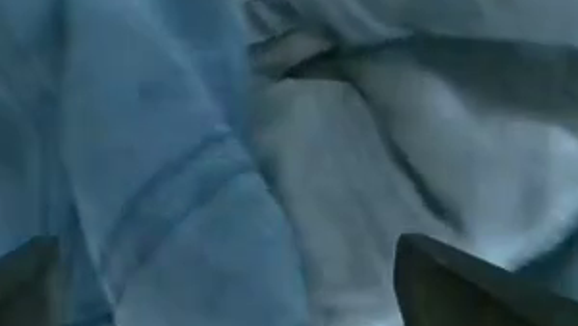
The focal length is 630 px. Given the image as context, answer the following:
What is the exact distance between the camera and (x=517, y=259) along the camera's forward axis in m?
0.149

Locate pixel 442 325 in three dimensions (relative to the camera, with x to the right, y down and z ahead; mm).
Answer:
(22, 23, 96)

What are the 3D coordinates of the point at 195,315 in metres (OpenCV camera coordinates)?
(-0.021, 0.033, 0.135)

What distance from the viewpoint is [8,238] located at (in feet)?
0.545

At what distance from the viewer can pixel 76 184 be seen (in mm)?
146

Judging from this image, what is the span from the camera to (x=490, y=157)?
0.520ft

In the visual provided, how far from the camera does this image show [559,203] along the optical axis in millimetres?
151

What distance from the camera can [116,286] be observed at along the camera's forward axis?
0.456 ft

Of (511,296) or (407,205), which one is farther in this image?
(407,205)

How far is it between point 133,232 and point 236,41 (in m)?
0.104

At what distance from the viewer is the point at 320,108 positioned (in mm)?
200

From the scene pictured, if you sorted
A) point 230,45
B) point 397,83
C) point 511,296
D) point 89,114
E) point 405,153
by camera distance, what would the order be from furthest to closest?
point 230,45
point 397,83
point 405,153
point 89,114
point 511,296

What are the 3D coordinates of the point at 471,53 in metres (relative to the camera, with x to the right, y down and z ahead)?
(0.052, -0.032, 0.193)

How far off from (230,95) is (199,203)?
0.234ft

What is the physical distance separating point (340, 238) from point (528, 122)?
0.181ft

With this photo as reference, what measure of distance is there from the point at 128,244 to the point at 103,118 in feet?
0.102

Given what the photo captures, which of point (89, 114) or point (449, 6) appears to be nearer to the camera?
point (89, 114)

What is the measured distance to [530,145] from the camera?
6.29 inches

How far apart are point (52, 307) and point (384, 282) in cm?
8.1

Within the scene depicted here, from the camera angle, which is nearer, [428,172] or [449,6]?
[428,172]

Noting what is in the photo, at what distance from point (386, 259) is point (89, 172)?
0.240 ft

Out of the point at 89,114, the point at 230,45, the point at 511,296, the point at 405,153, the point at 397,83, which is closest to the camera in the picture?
the point at 511,296

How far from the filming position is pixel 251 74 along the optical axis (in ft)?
0.756
